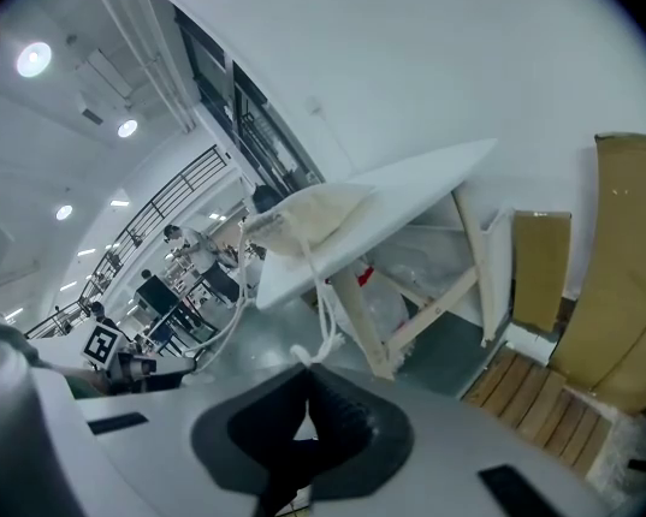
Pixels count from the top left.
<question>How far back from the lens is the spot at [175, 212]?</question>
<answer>496.5 centimetres</answer>
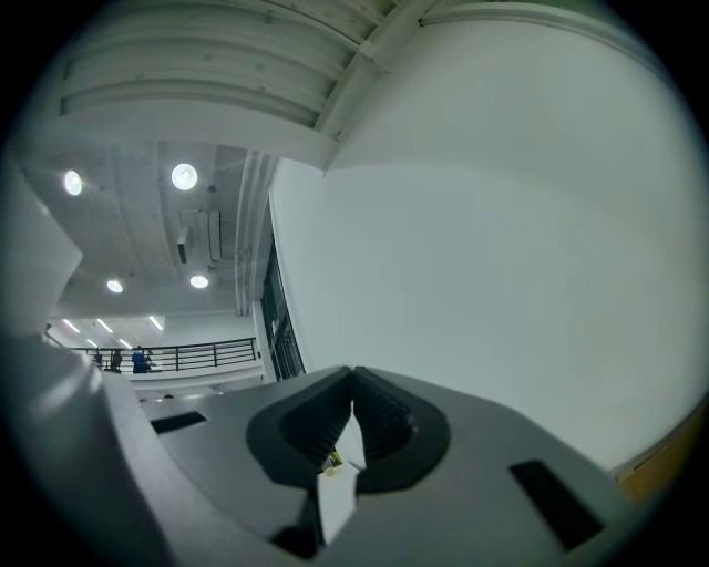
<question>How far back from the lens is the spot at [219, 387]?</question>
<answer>428.3 centimetres</answer>
